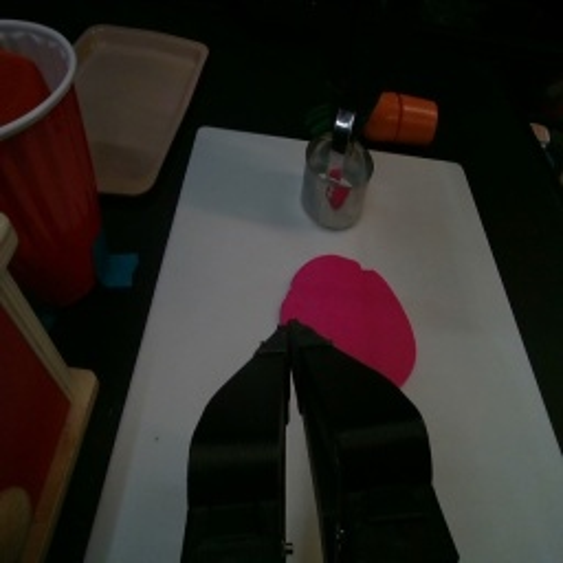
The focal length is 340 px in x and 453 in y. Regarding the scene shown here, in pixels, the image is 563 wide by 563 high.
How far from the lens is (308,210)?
0.938ft

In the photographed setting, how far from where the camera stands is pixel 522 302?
10.54 inches

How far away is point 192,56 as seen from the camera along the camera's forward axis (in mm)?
394

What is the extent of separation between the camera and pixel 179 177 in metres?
0.299

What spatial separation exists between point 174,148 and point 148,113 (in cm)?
5.3

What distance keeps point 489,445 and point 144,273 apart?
9.60 inches

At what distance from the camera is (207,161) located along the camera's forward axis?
31.0 centimetres

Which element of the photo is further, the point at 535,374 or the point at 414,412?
the point at 535,374

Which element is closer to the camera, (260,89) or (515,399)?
(515,399)

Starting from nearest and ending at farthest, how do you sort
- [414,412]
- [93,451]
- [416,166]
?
[414,412] < [93,451] < [416,166]

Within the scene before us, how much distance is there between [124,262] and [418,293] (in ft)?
0.722

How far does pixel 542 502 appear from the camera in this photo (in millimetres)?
196

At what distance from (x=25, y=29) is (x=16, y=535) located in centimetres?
19.9

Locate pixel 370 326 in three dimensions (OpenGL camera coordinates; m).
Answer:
(0.060, -0.021, -0.237)

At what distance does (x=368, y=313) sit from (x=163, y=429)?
145 mm

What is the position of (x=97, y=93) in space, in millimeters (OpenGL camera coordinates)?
(-191, 149, -348)

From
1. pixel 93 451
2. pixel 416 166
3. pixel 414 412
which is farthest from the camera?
pixel 416 166

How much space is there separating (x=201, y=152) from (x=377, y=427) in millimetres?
285

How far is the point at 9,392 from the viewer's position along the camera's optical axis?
0.467 feet

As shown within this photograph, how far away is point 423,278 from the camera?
0.269 metres

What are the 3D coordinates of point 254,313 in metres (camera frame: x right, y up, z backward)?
(-0.021, -0.014, -0.238)

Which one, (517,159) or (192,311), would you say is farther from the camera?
(517,159)

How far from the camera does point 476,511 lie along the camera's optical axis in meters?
0.190
